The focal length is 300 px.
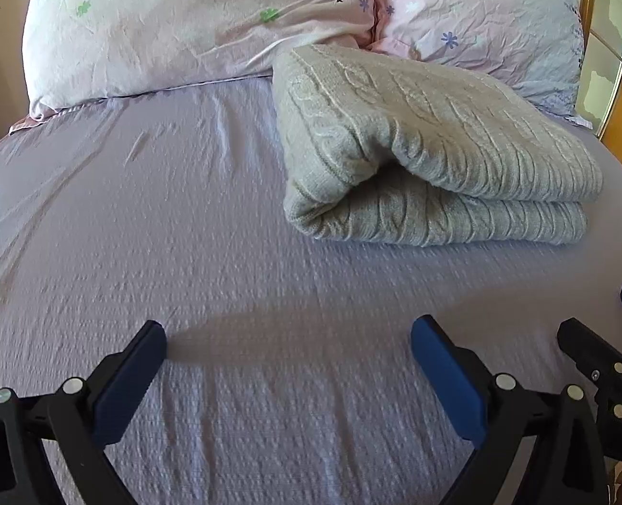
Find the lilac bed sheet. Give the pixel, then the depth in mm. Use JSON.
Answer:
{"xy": [147, 225], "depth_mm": 156}

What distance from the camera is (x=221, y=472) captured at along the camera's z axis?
84 mm

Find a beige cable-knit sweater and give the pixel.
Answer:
(430, 154)

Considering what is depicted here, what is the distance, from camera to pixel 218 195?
0.564ft

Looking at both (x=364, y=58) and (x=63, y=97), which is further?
(x=63, y=97)

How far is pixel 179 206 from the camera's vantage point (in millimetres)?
165

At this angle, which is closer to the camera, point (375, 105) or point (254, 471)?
point (254, 471)

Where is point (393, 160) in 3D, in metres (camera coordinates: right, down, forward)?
(0.035, -0.038, 0.117)

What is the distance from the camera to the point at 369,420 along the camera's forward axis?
0.100 m

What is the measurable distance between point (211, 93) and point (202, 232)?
0.682 ft

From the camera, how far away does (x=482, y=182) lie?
12.2 centimetres

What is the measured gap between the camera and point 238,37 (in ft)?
0.878

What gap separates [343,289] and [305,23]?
12.44 inches

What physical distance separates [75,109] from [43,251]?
0.907 feet

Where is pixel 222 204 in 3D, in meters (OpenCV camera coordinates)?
(-0.052, -0.028, 0.167)

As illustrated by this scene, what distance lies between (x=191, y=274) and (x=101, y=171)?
0.479 feet

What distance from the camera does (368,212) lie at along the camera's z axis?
0.136m

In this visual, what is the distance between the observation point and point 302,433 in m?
0.097

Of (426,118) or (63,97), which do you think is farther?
(63,97)
